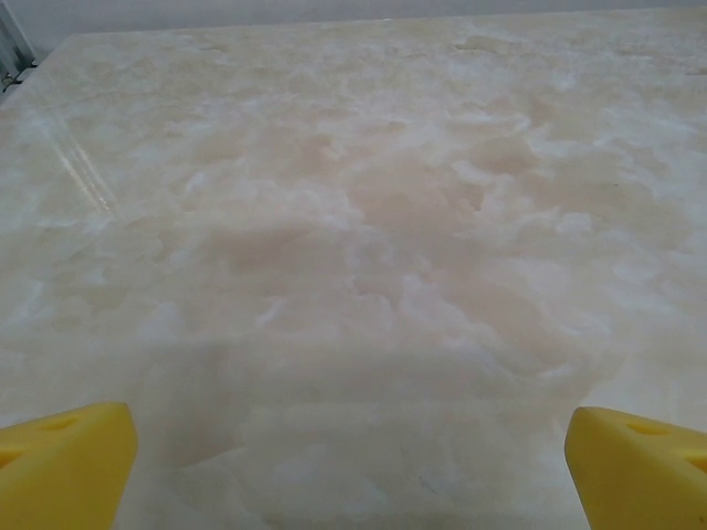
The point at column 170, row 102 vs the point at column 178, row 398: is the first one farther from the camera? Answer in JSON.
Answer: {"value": true}
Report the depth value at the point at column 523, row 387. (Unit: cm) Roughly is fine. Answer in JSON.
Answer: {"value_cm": 16}
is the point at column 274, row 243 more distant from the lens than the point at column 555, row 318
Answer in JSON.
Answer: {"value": true}
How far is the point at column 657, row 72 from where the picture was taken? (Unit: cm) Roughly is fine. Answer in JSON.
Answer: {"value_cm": 30}
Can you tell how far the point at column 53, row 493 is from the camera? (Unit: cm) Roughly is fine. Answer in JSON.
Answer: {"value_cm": 7}
